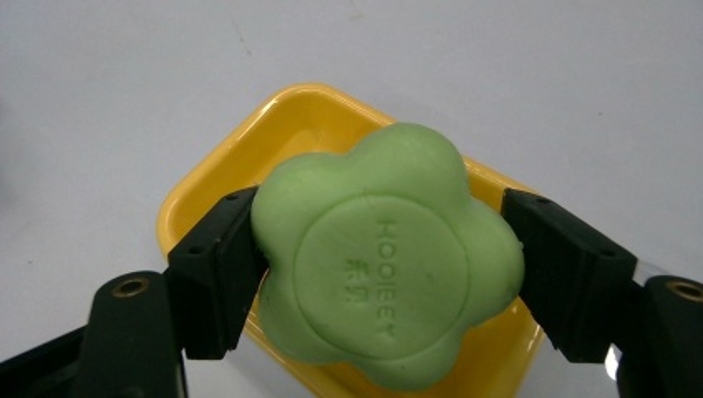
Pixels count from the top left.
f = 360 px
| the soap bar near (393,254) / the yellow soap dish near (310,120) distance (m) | 0.105 |
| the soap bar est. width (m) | 0.053 |
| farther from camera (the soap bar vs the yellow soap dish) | yellow soap dish |
